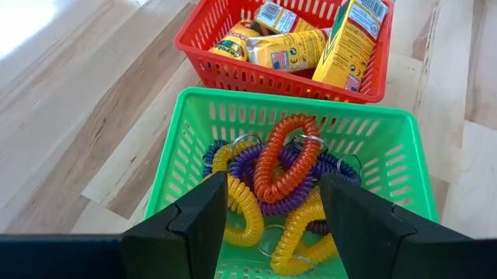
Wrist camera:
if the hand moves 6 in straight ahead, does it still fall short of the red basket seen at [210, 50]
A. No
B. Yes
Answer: A
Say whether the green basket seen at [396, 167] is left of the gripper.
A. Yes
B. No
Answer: B
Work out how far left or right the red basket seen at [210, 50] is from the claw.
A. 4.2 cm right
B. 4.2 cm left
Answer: B
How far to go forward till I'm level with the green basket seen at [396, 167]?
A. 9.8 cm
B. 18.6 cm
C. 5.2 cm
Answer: C
